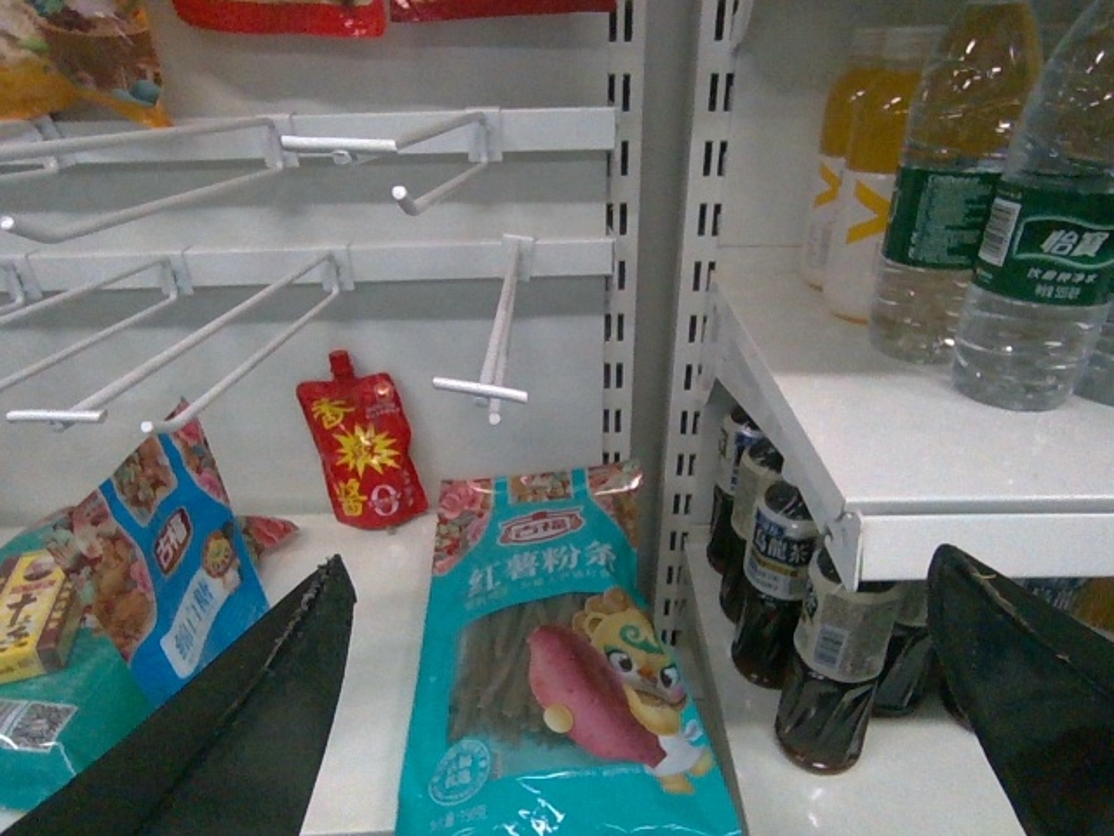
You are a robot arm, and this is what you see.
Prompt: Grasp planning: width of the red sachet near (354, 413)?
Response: 9.1 cm

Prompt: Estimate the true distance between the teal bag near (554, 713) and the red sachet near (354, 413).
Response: 34.3 cm

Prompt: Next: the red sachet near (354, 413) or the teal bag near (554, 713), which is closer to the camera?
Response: The teal bag

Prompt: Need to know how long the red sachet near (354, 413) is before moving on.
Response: 17.9 cm

